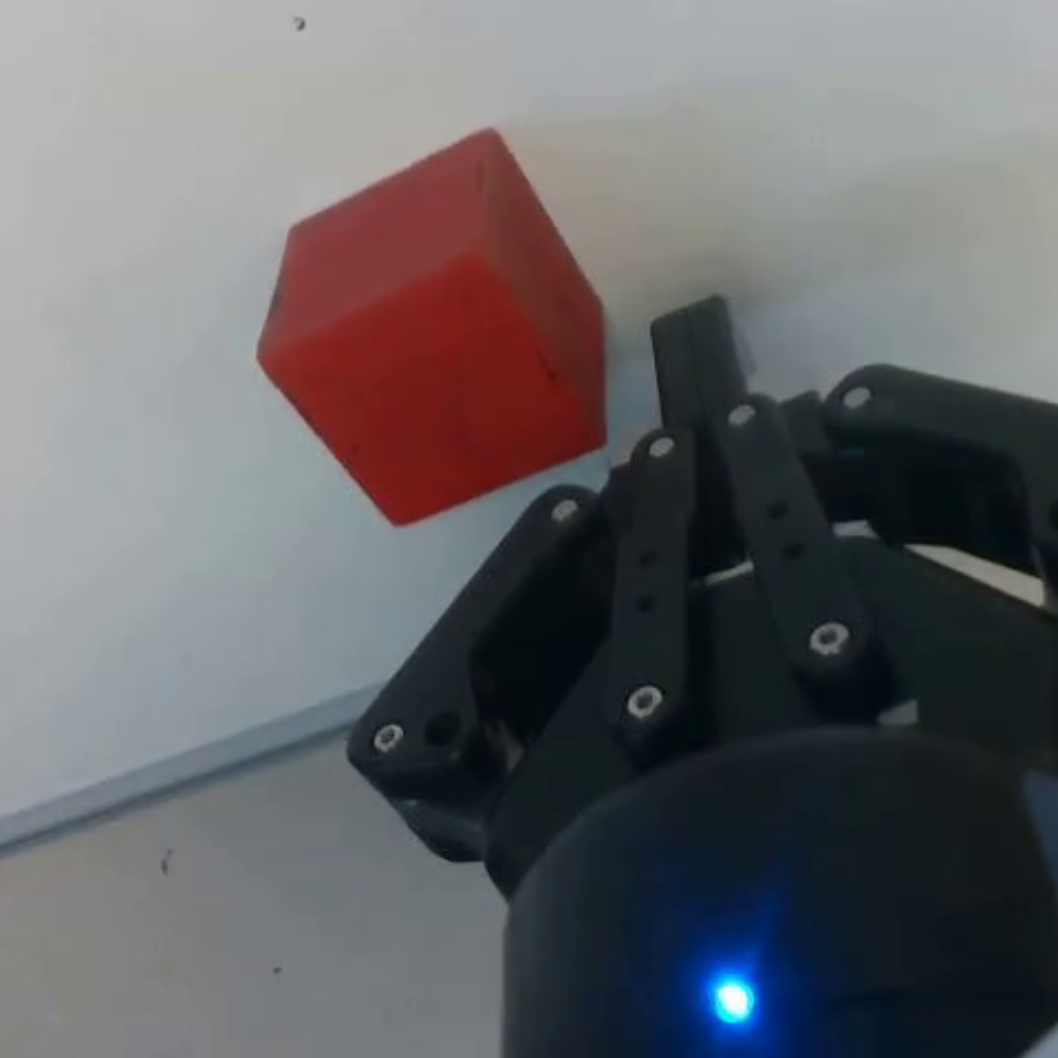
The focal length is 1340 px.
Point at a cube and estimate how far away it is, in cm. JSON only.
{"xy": [439, 329], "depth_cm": 24.5}
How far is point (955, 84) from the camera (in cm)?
26.2
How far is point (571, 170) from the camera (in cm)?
27.6
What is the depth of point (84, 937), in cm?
50.9
